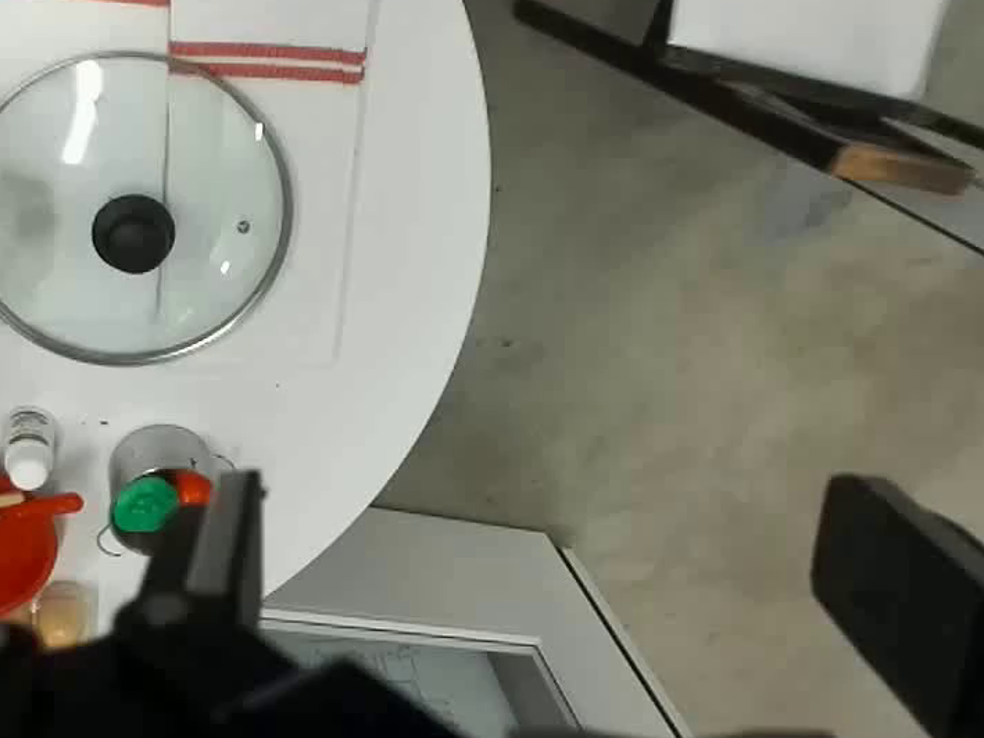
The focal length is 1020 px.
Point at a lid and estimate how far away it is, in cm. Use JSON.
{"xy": [124, 174], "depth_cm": 74.2}
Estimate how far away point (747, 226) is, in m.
1.680
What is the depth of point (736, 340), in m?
1.792
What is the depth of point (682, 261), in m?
1.686
